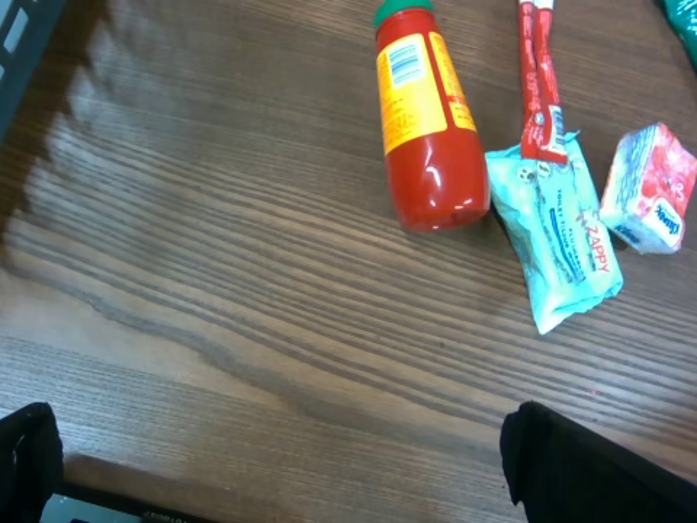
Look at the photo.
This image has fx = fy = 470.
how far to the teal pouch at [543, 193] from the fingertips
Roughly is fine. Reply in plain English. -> From the fingertips, the distance to the teal pouch at [543, 193] comes to 29 cm.
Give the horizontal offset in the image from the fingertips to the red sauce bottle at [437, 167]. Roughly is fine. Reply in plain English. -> The arm's lateral step to align the jaws with the red sauce bottle is 9 cm to the right.
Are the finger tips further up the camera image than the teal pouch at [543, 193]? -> No.
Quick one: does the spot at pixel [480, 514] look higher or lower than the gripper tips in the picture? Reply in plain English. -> The spot at pixel [480, 514] is lower in the picture.
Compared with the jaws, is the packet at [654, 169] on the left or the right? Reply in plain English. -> Relative to my fingers, the packet at [654, 169] is on my right.
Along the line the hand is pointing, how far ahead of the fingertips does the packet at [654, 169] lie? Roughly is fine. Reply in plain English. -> Ignoring sideways offset, the packet at [654, 169] is ahead of the fingertips along the gripper's axis by 23 cm.
